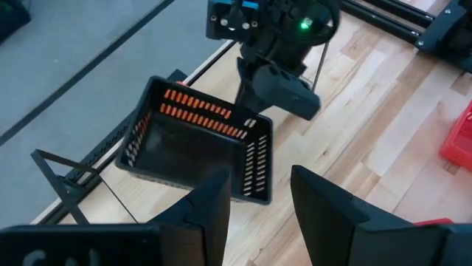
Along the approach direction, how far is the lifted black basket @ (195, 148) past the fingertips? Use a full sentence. Depth-wise, along the approach, the lifted black basket @ (195, 148) lies in front of the fingers by 18 cm.
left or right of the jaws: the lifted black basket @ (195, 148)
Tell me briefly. The lifted black basket @ (195, 148) lies to the gripper's left.
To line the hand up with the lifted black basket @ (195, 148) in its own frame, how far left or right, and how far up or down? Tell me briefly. It's 6 cm left and 6 cm down.
